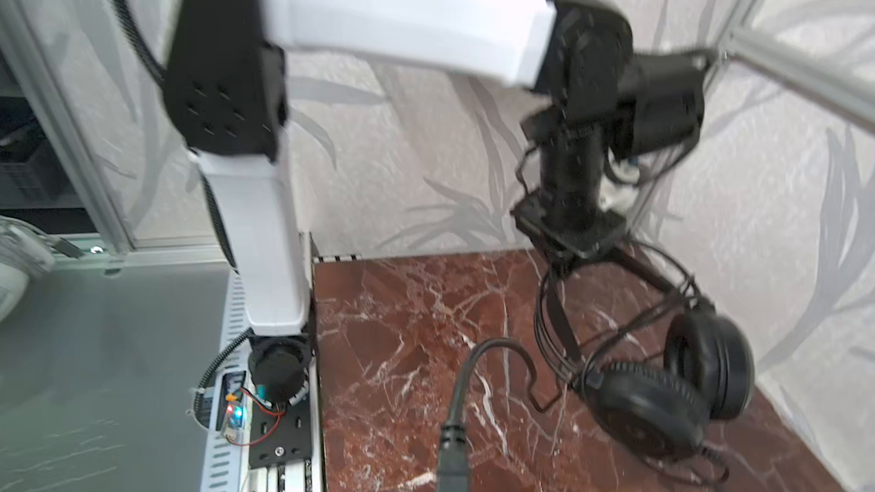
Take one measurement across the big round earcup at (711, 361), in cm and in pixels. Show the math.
Physical span: about 6.7 cm
Edge pixels: (689, 382), (743, 334)
Apparent span = sqrt((743 - 689)^2 + (382 - 334)^2) = 72 px
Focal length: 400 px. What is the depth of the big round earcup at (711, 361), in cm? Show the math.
Depth = focal length * physical span / apparent span = 400 * 6.7 / 72 = 37.2 cm
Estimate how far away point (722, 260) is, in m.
0.772
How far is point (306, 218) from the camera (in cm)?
75.9
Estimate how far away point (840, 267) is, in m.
0.599
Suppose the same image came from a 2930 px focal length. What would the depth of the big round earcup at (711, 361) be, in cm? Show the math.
Depth = focal length * physical span / apparent span = 2930 * 6.7 / 72 = 272.7 cm
